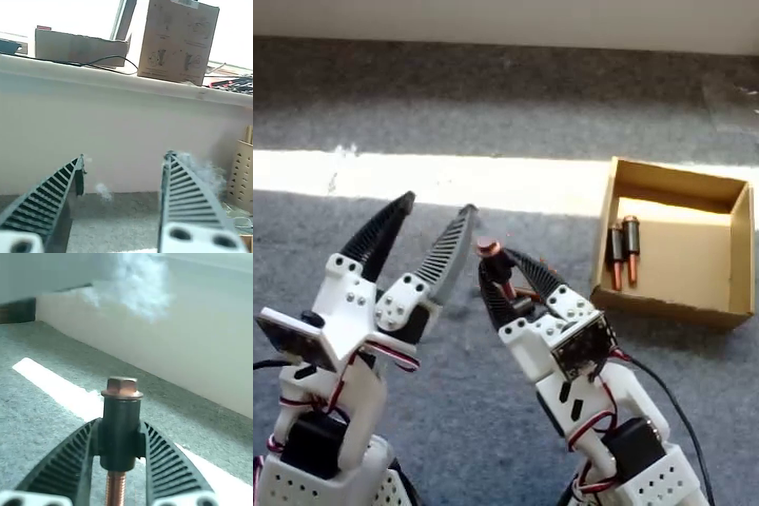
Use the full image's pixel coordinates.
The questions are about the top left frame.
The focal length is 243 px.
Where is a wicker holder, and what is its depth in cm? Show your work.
Location: (251, 169)
Endpoints: (247, 142), (247, 211)
Size in the image = 211 - 142 = 69 px
Actual size: about 15.6 cm
Distance from the camera = focal length * actual size / size in the image = 243 * 15.6 / 69 = 54.9 cm
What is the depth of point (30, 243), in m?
0.073
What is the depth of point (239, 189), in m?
0.571
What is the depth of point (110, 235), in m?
0.414
